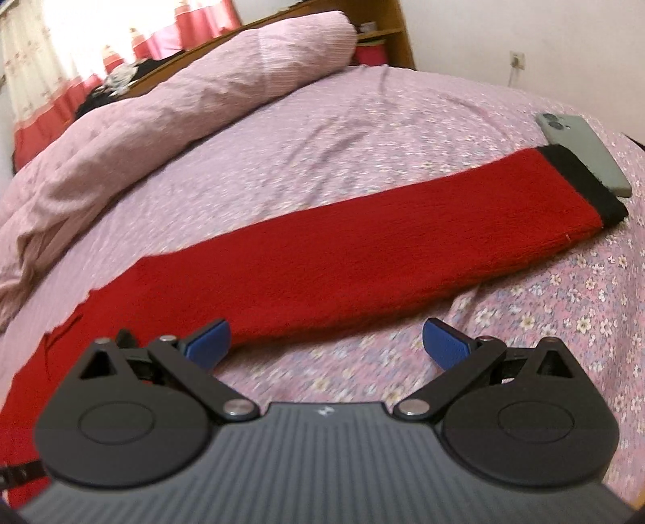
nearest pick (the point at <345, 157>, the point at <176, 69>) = the point at <345, 157>
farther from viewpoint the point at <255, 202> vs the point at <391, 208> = the point at <255, 202>
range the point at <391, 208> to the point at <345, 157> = 122mm
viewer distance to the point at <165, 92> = 561mm
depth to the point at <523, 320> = 146mm
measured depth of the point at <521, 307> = 152mm
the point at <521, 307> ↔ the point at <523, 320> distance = 9mm
